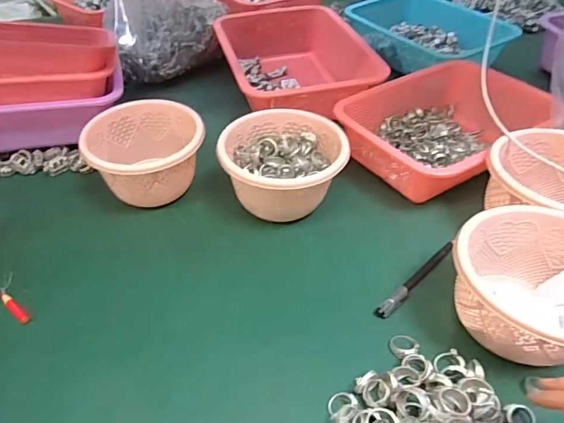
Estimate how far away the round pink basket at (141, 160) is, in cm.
55.4
